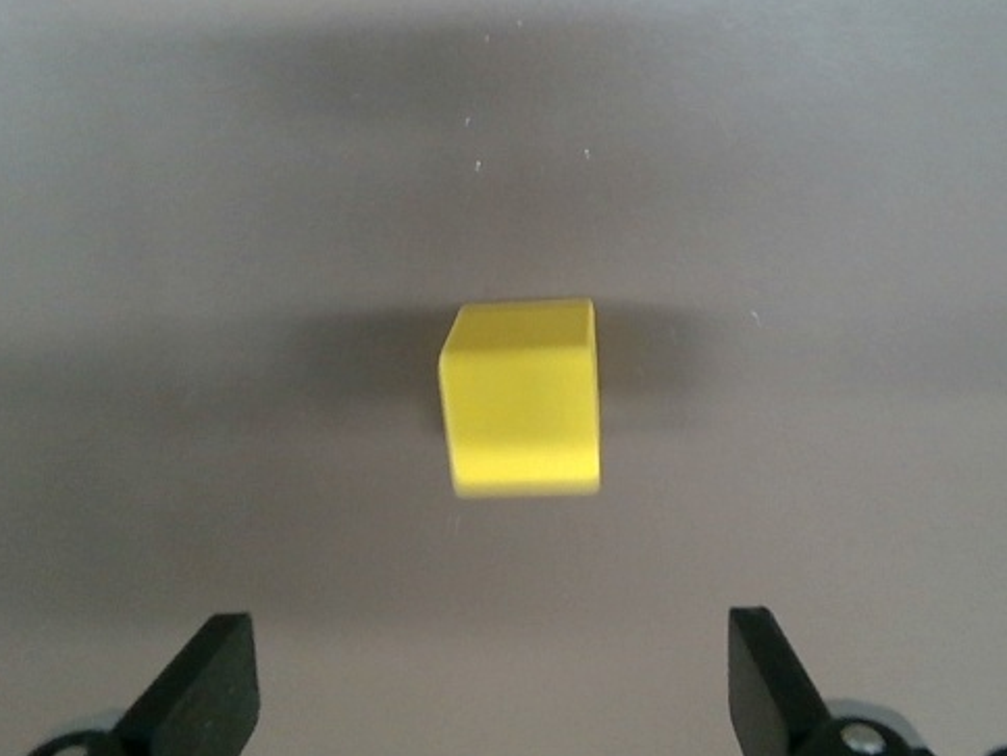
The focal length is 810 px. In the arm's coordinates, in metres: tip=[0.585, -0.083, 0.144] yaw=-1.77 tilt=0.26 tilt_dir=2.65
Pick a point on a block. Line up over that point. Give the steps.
Block: at (523, 398)
Where the gripper would land: (535, 395)
Gap right in the picture: about -0.004 m
Gap up in the picture: about -0.001 m
Picture right, in the arm's axes = (cos(yaw), sin(yaw)) = (cos(-1.77), sin(-1.77)) = (-0.198, -0.980)
Picture up, in the arm's axes = (-sin(yaw), cos(yaw)) = (0.980, -0.198)
Move = gap right * picture right + gap up * picture up = -0.004 * (-0.198, -0.980) + (-0.001) * (0.980, -0.198) = (0.000, 0.004) m
Target = tip + move = (0.585, -0.083) + (0.000, 0.004) = (0.585, -0.079) m
Distance to move = sqrt(0.000^2 + 0.004^2) = 0.004 m
Lined up before the move (within 0.02 m)? 0.004 < 0.02, so yes
